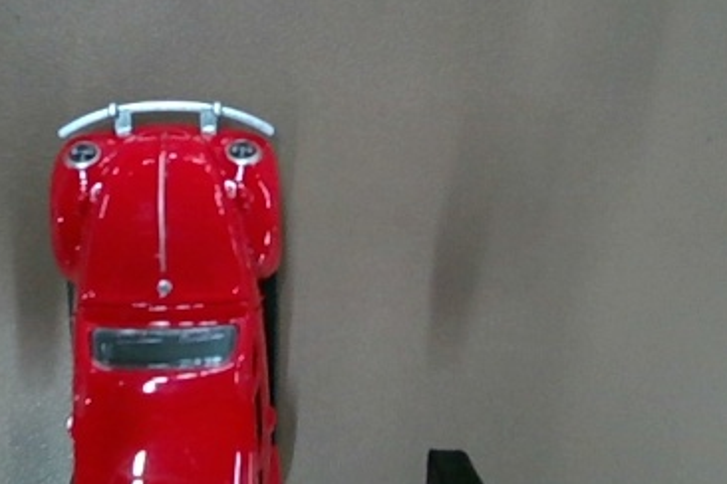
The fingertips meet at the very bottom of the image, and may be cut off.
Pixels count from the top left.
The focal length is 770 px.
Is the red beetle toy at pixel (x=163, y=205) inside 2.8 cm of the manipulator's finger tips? no
